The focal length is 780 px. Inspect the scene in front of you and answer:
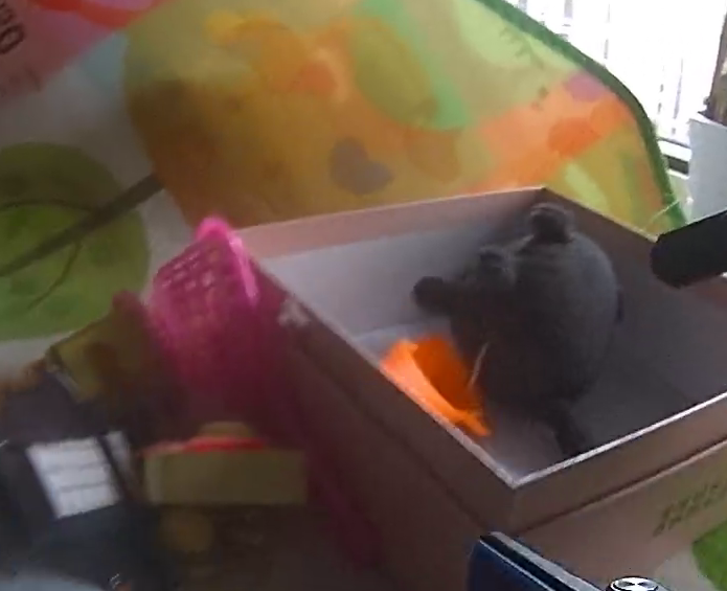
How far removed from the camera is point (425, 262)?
0.396 metres

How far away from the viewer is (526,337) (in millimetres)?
321

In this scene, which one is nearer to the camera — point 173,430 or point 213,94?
point 173,430

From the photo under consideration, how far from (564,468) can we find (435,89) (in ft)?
1.092

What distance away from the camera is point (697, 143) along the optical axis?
5.928 feet

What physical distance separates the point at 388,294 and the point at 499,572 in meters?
0.263

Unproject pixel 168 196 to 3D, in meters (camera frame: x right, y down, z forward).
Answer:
(-0.111, -0.058, 0.441)

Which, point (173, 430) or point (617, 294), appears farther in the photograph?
point (617, 294)

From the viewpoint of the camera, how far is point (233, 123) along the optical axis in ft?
1.456

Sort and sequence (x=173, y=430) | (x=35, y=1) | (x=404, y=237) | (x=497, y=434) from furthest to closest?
(x=35, y=1), (x=404, y=237), (x=497, y=434), (x=173, y=430)

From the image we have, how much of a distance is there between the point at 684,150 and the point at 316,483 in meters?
2.339

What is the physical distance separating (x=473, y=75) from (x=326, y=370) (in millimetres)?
301

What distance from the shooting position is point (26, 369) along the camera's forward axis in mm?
352

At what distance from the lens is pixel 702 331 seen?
0.335 meters

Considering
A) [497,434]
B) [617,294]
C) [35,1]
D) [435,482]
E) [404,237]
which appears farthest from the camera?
[35,1]

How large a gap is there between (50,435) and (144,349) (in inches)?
2.64

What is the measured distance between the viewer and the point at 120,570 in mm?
225

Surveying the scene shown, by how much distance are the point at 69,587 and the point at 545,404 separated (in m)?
0.208

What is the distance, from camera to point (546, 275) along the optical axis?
1.077 ft

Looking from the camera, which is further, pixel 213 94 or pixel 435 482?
pixel 213 94

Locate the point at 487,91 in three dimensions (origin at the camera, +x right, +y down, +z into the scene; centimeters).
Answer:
(8.4, -13.3, 49.9)

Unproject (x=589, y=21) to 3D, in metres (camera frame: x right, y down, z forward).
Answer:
(0.844, -0.981, 2.639)

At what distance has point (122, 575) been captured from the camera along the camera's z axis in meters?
0.223
